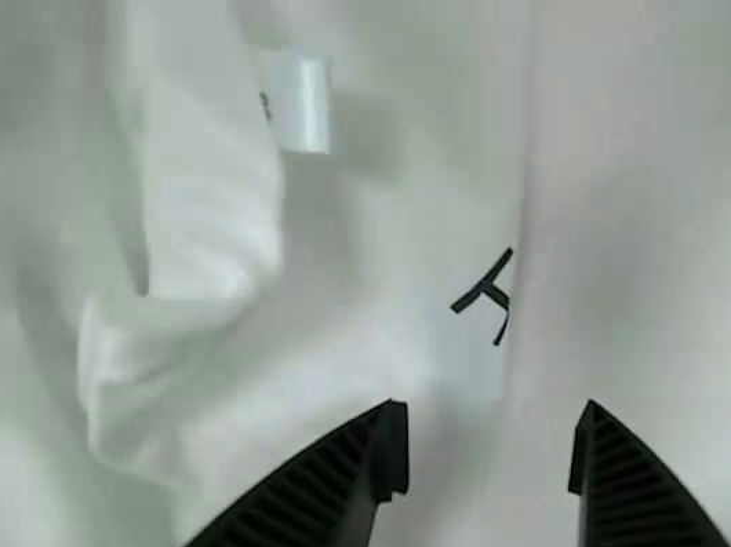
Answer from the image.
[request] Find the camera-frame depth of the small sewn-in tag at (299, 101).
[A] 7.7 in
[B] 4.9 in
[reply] B
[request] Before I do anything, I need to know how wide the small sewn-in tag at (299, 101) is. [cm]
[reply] 1.3 cm
